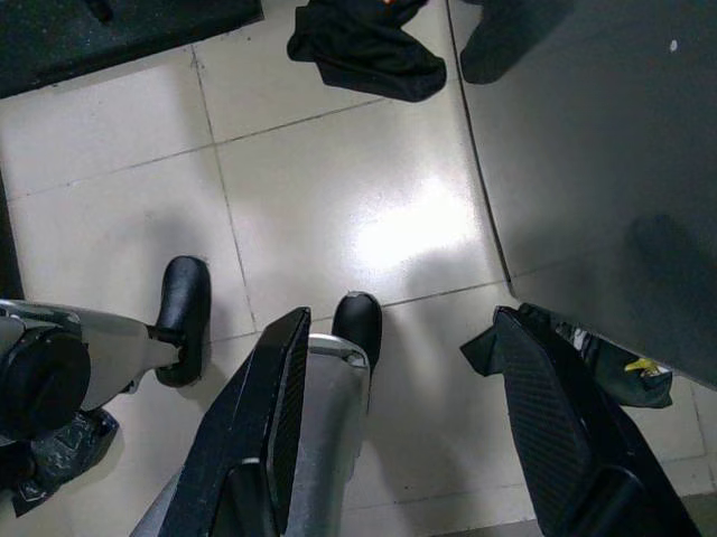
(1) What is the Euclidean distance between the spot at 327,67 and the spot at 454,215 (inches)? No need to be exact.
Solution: 11 in
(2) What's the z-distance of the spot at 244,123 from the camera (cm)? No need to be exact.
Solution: 67 cm
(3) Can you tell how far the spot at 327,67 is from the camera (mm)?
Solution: 642 mm
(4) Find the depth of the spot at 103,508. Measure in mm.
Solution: 705 mm
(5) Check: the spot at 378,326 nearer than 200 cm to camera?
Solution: Yep
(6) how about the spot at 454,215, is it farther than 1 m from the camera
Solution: Nope
